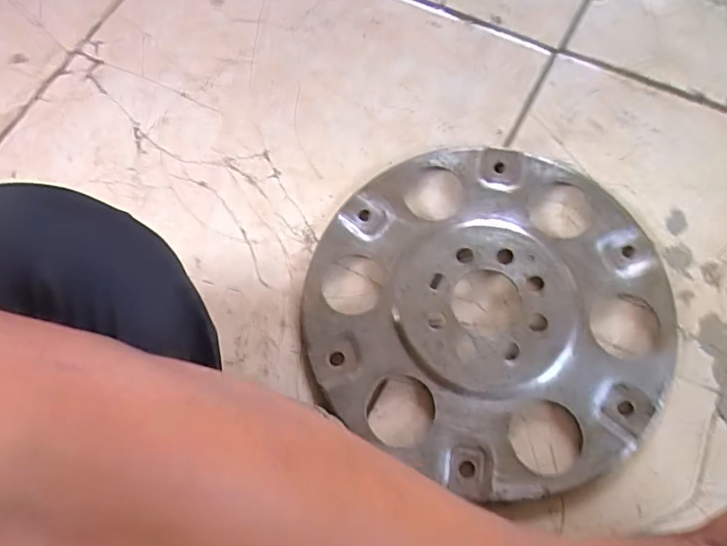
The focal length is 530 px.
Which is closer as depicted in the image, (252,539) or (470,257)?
(252,539)

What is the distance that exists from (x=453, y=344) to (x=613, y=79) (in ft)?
0.889

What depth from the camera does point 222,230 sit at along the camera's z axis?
1.437 feet

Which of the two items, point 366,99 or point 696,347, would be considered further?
point 366,99

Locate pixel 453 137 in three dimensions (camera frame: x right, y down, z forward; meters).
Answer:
(0.077, -0.116, 0.453)

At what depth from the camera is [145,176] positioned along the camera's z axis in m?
0.457

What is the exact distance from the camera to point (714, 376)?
368 millimetres

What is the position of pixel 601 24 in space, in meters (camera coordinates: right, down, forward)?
(0.214, -0.224, 0.477)

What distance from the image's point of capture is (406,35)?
18.78 inches

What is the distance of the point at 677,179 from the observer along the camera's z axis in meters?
0.416

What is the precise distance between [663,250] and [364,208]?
0.227 meters

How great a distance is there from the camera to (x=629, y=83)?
1.471 ft

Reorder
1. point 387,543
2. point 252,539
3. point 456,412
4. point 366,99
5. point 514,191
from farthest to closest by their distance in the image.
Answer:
point 366,99
point 514,191
point 456,412
point 387,543
point 252,539

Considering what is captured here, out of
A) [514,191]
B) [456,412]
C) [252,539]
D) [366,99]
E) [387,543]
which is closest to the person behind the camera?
[252,539]

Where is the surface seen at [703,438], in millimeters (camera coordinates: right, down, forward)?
(229, 111, 356)

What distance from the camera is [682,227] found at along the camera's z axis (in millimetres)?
402

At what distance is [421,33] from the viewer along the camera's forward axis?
0.482 m

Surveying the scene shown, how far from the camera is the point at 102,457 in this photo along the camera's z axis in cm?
14.7

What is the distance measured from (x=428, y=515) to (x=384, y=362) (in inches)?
6.83

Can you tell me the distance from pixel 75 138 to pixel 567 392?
449mm

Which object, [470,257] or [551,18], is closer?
[470,257]

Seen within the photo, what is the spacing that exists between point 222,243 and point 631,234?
319 mm

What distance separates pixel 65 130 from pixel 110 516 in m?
0.409
